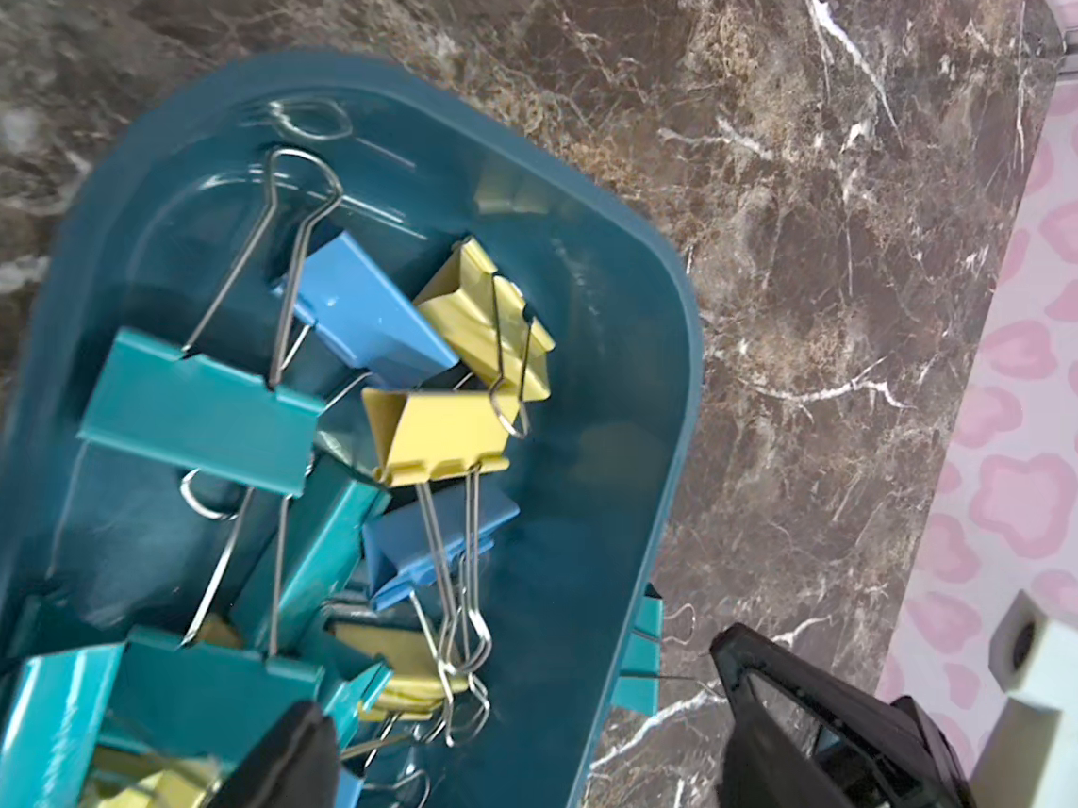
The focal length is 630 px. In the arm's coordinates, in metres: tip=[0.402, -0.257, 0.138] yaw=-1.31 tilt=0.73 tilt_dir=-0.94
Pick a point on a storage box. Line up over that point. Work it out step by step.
Storage box: pixel (680, 360)
Where the gripper would land: (282, 505)
Gap right in the picture ≈ 0.103 m
Gap up in the picture ≈ 0.033 m
Picture right, in the arm's axes = (cos(yaw), sin(yaw)) = (cos(-1.31), sin(-1.31)) = (0.258, -0.966)
Picture up, in the arm's axes = (-sin(yaw), cos(yaw)) = (0.966, 0.258)
Move = gap right × picture right + gap up × picture up = 0.103 × (0.258, -0.966) + 0.033 × (0.966, 0.258) = (0.058, -0.091) m
New position = tip + move = (0.402, -0.257) + (0.058, -0.091) = (0.460, -0.348) m
Length of the move = √(0.058² + (-0.091)²) = 0.108 m
Lined up before the move (within 0.02 m)? 0.108 ≥ 0.02, so no
